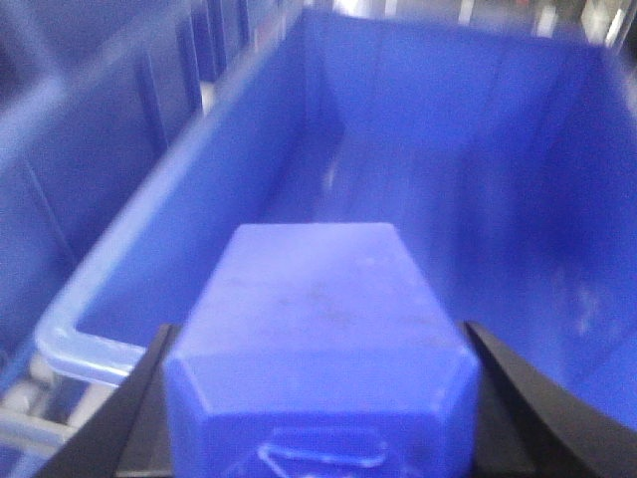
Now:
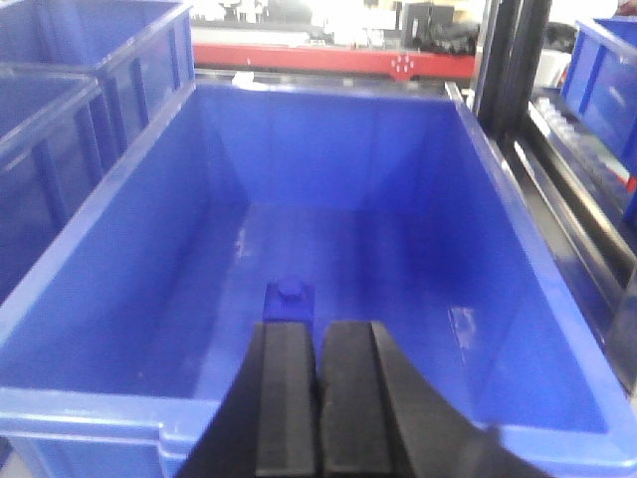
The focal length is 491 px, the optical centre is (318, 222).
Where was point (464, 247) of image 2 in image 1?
[587, 219]
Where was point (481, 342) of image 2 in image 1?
[590, 331]
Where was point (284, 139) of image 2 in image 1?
[392, 68]
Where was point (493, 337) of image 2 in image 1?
[608, 333]
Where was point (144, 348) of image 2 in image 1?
hidden
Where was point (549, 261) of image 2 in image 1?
out of view
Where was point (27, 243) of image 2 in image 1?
[129, 163]
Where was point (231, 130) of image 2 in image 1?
[335, 53]
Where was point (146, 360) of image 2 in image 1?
hidden
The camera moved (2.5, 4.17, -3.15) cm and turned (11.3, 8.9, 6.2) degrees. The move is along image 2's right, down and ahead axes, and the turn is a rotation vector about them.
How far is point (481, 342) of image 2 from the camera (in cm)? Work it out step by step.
Same point in image 1: (590, 331)
Lens distortion: small
Corrected for the turn = (590, 331) rotated by (-11.3, -8.9, -6.2) degrees = (525, 400)
Shift in y = 400 - 342 = 58 px
Pixels from centre = 400 - 222 = 178 px
Depth = (focal length * move down - pixels from centre * move ahead) / shift = (491 * 4.17 - 178 * (-3.15)) / 58 = (2047.47 - (-560.7)) / 58 = 2608.17 / 58 = 45.0 cm
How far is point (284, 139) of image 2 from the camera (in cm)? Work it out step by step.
Same point in image 1: (392, 68)
Lens distortion: small
Corrected for the turn = (392, 68) rotated by (-11.3, -8.9, -6.2) degrees = (303, 168)
Shift in y = 168 - 139 = 29 px
Pixels from centre = 168 - 222 = -54 px
Depth = (focal length * move down - pixels from centre * move ahead) / shift = (491 * 4.17 - (-54) * (-3.15)) / 29 = (2047.47 - 170.1) / 29 = 1877.37 / 29 = 64.7 cm
